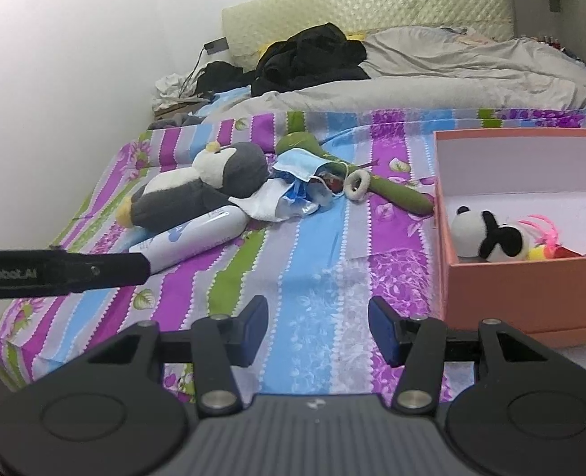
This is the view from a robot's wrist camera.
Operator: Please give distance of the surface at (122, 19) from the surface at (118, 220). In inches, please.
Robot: 66.1
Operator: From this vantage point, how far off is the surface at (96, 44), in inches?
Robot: 52.0
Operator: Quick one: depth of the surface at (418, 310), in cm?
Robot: 32.5
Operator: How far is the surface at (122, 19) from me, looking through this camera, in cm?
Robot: 146.4
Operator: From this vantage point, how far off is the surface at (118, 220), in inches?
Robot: 22.2
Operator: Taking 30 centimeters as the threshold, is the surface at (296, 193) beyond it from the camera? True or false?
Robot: True.
